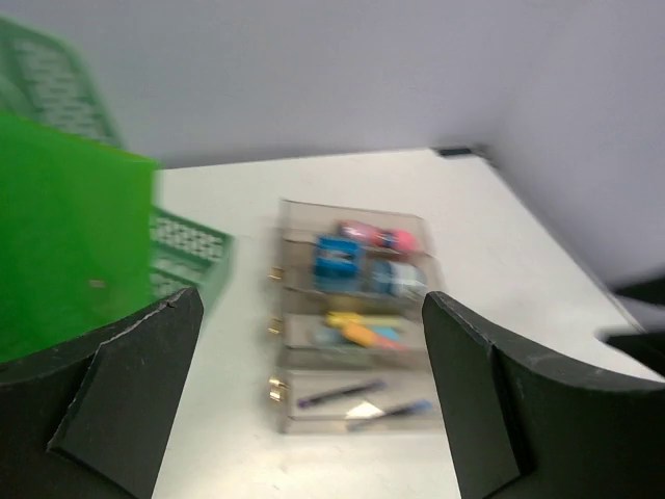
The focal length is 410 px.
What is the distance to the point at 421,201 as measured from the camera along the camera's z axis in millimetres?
780

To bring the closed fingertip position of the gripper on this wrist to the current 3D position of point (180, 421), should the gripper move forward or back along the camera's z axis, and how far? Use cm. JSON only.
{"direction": "forward", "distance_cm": 29.8}

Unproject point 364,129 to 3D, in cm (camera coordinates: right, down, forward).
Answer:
(8.0, -25.2, 82.8)

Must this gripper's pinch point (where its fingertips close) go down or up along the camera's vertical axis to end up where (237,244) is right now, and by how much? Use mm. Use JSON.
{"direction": "up", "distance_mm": 30}

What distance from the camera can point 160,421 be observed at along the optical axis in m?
0.117

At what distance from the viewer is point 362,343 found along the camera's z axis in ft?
1.760

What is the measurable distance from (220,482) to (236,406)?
7.9 cm

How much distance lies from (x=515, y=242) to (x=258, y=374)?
544 mm

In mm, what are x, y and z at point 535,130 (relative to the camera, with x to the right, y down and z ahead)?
(446, -260, 855)

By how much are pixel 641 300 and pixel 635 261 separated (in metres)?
0.315

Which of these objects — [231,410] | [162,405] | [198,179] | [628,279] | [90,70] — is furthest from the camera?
[628,279]

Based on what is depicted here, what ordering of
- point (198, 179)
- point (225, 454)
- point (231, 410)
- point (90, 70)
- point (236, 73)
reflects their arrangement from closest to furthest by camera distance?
point (225, 454) < point (231, 410) < point (90, 70) < point (236, 73) < point (198, 179)

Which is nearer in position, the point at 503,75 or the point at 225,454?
the point at 225,454

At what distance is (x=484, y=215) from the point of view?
79.7 cm

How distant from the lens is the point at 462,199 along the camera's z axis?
81.5cm

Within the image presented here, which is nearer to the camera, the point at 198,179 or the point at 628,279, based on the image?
the point at 198,179

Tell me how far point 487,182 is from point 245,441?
0.707m

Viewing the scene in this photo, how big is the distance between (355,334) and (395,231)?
20.0 cm

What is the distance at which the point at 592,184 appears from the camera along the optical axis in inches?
30.62

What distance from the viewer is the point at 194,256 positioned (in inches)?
21.27

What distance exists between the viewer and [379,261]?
0.572 m

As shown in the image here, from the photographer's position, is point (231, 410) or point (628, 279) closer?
point (231, 410)

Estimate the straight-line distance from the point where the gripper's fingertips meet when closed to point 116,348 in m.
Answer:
0.071

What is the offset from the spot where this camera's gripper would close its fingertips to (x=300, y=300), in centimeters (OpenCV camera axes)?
(-2.7, 4.7, 40.2)

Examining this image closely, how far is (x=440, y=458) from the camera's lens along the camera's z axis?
1.597 feet

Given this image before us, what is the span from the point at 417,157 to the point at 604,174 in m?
0.350

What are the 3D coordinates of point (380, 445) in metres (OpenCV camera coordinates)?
(0.066, 0.227, 0.481)
